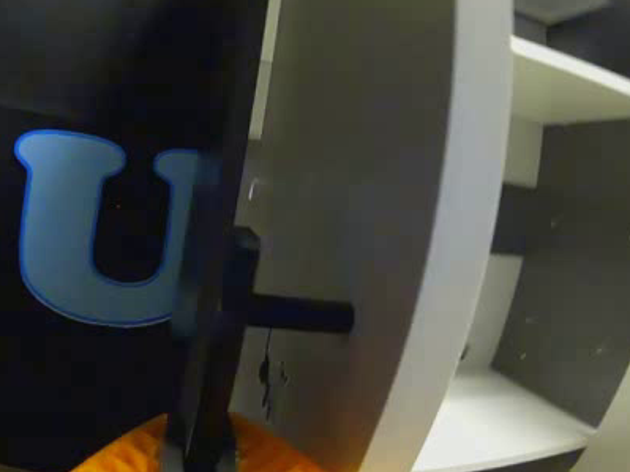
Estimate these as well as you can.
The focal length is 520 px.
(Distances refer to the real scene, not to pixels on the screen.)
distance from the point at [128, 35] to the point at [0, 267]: 12 inches.
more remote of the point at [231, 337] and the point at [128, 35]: The point at [128, 35].
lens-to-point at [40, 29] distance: 16 inches.
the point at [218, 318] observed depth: 4 inches.
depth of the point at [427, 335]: 4 inches.
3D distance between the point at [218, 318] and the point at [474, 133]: 3 inches.
